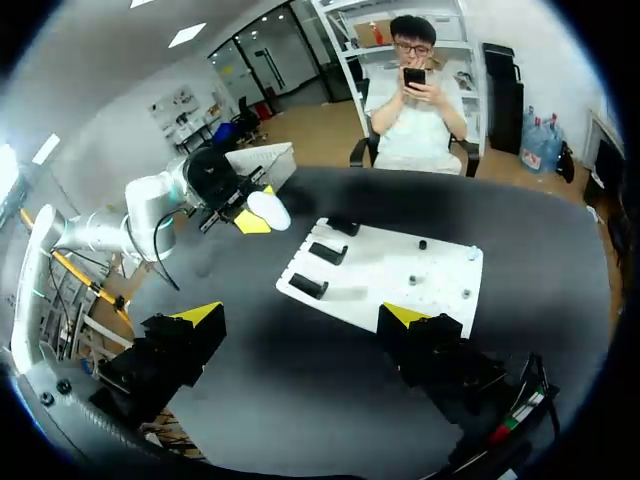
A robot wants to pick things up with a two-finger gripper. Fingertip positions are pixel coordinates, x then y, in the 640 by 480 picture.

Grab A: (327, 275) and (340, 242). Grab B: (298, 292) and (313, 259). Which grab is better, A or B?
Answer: A

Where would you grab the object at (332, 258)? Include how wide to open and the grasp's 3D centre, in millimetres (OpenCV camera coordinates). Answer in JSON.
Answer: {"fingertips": [[325, 269], [336, 247]], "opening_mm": 41, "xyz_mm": [36, 39, 328]}

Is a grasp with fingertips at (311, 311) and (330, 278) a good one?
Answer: Yes

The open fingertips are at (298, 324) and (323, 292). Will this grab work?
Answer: No

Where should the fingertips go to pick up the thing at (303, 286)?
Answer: [[305, 303], [320, 280]]

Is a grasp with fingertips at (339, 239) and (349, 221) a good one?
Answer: Yes

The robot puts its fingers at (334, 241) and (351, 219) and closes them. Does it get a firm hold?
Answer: Yes

